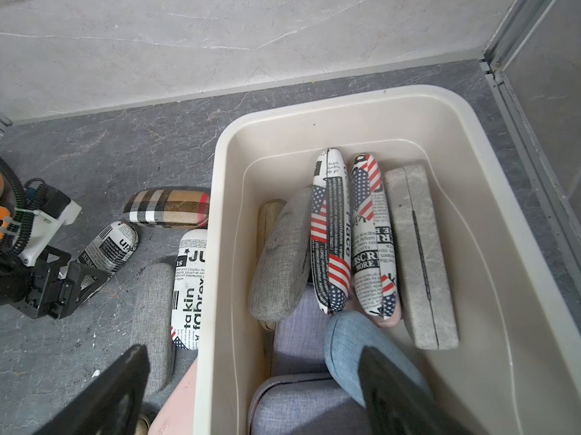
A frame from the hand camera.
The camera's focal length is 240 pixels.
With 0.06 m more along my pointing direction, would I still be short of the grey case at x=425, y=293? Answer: yes
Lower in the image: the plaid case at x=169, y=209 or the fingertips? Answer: the fingertips
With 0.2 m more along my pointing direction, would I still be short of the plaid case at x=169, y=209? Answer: yes
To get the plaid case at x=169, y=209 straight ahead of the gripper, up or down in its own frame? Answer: down
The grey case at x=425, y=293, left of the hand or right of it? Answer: right
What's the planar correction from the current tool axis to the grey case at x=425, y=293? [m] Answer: 0.151 m to the right, 0.067 m down
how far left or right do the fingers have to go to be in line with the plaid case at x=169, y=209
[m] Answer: 0.147 m to the left
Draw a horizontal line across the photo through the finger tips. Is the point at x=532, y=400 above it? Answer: no
